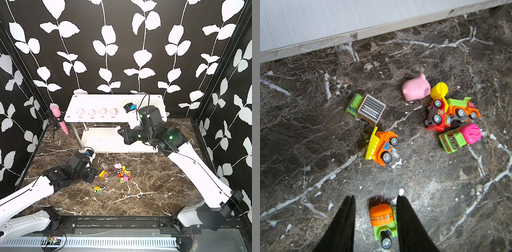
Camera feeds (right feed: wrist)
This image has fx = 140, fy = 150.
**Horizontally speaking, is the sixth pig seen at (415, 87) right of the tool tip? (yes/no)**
Yes.

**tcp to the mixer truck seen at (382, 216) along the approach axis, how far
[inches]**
Looks like 1.8 in.

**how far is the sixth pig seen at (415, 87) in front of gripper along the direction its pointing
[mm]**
It's 147 mm.

